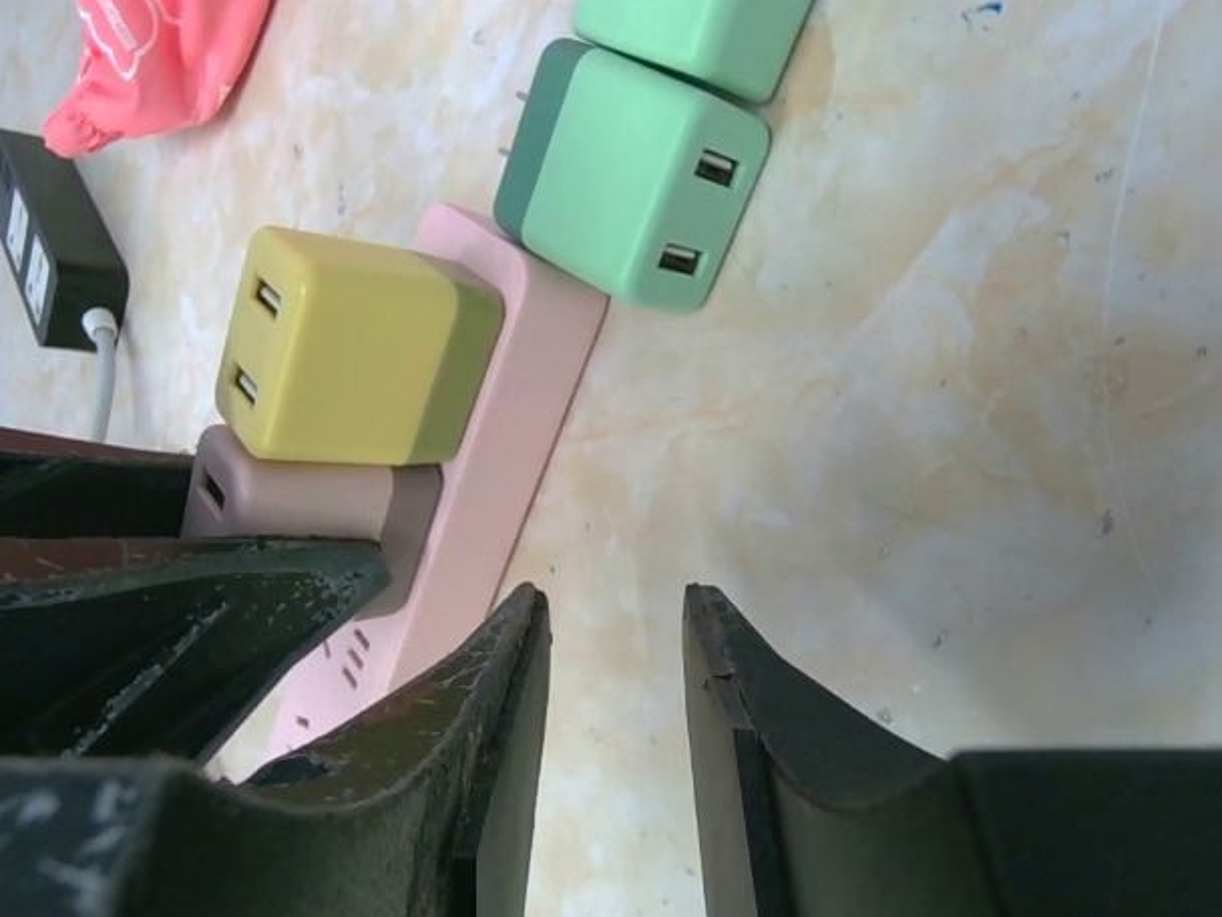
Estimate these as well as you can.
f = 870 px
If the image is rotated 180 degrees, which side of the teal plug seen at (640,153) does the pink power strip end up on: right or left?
right

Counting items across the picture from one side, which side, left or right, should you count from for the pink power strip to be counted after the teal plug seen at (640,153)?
right

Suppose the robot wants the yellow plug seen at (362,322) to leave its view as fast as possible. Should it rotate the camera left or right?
right

